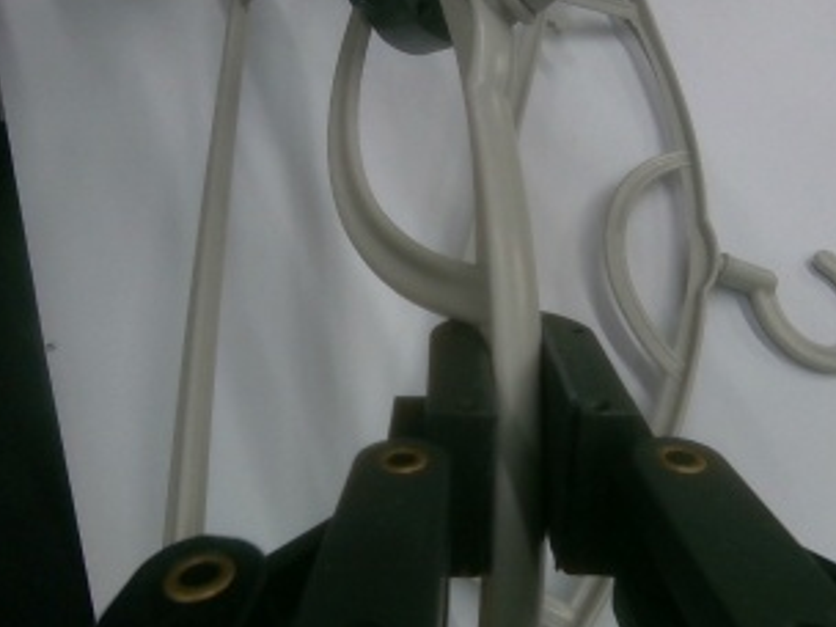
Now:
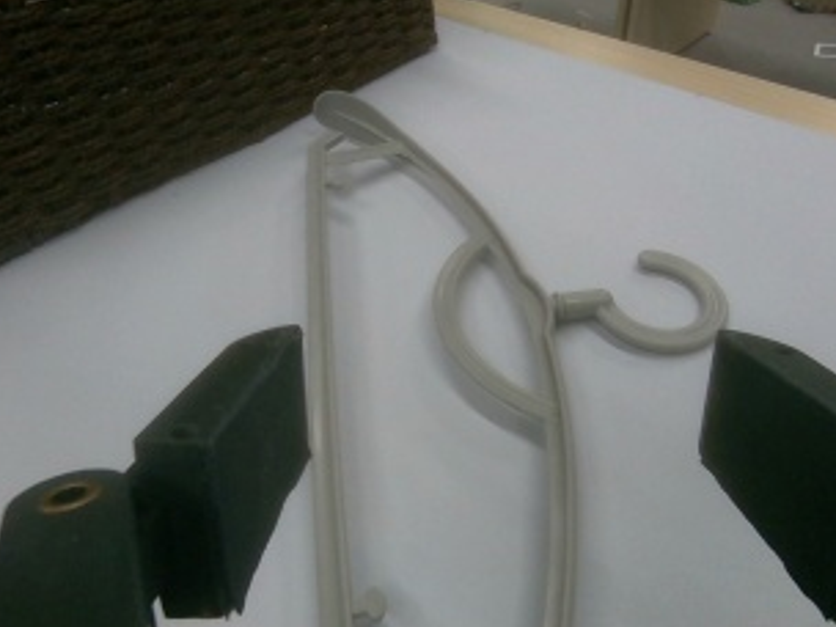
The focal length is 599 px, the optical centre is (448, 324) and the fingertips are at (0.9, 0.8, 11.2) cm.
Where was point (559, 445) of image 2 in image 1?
[673, 405]
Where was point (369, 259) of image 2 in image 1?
[557, 126]
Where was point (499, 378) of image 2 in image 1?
[640, 310]
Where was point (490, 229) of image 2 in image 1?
[689, 153]
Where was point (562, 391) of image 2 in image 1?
[695, 355]
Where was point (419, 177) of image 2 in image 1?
[635, 55]
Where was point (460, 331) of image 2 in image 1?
[623, 246]
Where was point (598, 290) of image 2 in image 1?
[767, 270]
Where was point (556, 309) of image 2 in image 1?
[721, 271]
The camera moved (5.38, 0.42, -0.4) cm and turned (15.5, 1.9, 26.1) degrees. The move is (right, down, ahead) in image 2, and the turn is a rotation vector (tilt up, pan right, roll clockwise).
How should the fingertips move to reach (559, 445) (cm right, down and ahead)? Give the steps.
Match in image 1: (673, 405)
Lens distortion: small
Without the rotation = (673, 405) rotated by (-15.5, -1.9, -26.1) degrees = (712, 461)
Disparity in x = 712 - 559 = 153 px
Pixels from centre = 712 - 448 = 264 px
Depth = (focal length * move right - pixels from centre * move ahead) / disparity = (599 * 5.38 - 264 * (-0.4)) / 153 = (3222.62 - (-105.6)) / 153 = 3328.22 / 153 = 21.8 cm
Right of the camera = (x - centre x) * depth / focal length = (559 - 448) * 21.8 / 599 = 4.0 cm
Down from the camera = (y - centre y) * depth / focal length = (445 - 324) * 21.8 / 599 = 4.4 cm
Offset = (right, down, depth) - fingertips = (4.0, 4.4, 21.8) - (0.9, 0.8, 11.2) = (3.1, 3.6, 10.6) cm
If I closed now, would that point be between the fingertips? no
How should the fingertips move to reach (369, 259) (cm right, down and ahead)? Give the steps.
Match in image 1: (557, 126)
Lens distortion: small
Without the rotation = (557, 126) rotated by (-15.5, -1.9, -26.1) degrees = (474, 269)
Disparity in x = 474 - 369 = 105 px
Pixels from centre = 474 - 448 = 26 px
Depth = (focal length * move right - pixels from centre * move ahead) / disparity = (599 * 5.38 - 26 * (-0.4)) / 105 = (3222.62 - (-10.4)) / 105 = 3233.02 / 105 = 30.8 cm
Right of the camera = (x - centre x) * depth / focal length = (369 - 448) * 30.8 / 599 = -4.1 cm
Down from the camera = (y - centre y) * depth / focal length = (259 - 324) * 30.8 / 599 = -3.3 cm
Offset = (right, down, depth) - fingertips = (-4.1, -3.3, 30.8) - (0.9, 0.8, 11.2) = (-5.0, -4.1, 19.6) cm
If I closed now, would that point be between the fingertips? no
